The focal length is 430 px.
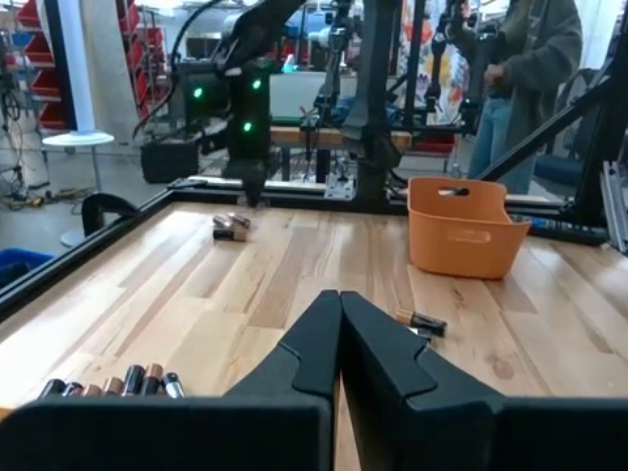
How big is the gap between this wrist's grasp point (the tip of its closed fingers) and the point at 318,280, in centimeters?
40.6

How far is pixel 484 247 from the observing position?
0.51 metres

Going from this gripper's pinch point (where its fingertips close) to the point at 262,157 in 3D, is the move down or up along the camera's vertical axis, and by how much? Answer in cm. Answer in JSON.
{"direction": "up", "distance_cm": 13.3}

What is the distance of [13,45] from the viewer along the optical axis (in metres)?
3.76

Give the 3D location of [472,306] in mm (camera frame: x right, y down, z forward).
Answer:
(175, 79, 469)

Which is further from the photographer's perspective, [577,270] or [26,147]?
[26,147]

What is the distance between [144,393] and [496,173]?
63.4cm

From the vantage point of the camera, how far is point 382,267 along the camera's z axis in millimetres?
556

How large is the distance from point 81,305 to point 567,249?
0.65 metres

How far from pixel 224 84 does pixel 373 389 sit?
56.2cm

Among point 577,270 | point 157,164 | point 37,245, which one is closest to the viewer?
point 577,270

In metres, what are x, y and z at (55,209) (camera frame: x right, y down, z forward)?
(-2.086, -0.205, 3.351)

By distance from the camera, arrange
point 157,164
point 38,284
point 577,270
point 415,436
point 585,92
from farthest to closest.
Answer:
point 157,164 → point 585,92 → point 577,270 → point 38,284 → point 415,436

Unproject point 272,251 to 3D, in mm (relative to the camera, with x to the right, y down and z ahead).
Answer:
(-58, 23, 591)

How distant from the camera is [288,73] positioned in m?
2.18

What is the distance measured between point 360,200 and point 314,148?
3.684 feet

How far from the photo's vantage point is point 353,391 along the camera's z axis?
86 mm

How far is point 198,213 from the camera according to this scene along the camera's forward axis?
73.0 centimetres

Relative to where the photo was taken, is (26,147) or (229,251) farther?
(26,147)

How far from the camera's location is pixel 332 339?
0.08 m

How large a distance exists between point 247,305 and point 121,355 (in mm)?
136

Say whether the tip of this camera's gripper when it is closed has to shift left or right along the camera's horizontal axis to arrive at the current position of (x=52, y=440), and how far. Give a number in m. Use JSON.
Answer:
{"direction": "left", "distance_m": 0.030}

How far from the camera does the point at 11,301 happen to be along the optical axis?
16.73 inches

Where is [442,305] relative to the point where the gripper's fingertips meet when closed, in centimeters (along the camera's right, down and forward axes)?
(13.5, 5.8, 36.1)

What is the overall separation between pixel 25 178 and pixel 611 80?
4057 millimetres

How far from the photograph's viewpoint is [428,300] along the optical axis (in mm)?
479

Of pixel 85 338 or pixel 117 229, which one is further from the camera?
pixel 117 229
